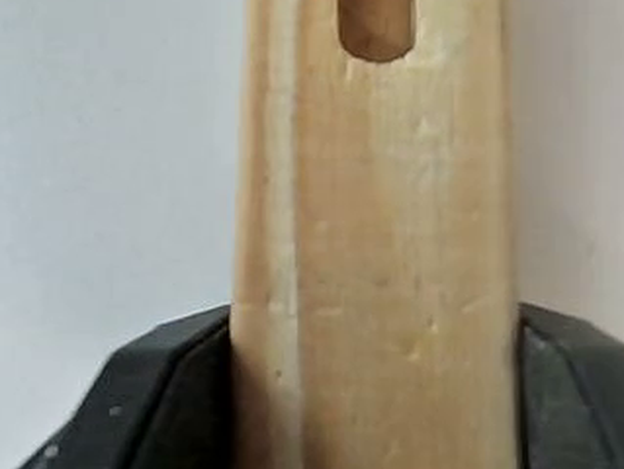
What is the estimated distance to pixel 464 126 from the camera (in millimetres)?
83

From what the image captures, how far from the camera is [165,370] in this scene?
7.0cm

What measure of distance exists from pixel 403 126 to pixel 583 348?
0.039 meters

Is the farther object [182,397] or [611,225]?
[611,225]

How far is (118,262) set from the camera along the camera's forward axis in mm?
113

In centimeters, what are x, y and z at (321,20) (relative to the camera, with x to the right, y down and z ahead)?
(0.2, -3.0, 8.9)

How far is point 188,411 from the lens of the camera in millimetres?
70

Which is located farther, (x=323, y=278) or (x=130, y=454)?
(x=323, y=278)

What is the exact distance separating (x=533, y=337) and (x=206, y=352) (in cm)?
4.1

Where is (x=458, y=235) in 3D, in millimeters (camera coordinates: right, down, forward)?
(20, 0, 80)

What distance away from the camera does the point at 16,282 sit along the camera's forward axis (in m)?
0.114

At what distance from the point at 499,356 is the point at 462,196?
0.023 m

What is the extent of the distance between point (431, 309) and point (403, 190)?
17 mm

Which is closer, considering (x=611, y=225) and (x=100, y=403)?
(x=100, y=403)

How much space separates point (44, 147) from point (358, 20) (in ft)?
0.211

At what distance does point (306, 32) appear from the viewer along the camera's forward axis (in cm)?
8.9

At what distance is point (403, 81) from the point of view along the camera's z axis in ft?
0.281

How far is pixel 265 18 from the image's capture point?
0.090m

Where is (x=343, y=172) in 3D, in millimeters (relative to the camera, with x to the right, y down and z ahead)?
(4, -9, 84)

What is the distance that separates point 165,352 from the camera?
0.238 ft

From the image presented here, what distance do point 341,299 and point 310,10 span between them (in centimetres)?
4.2
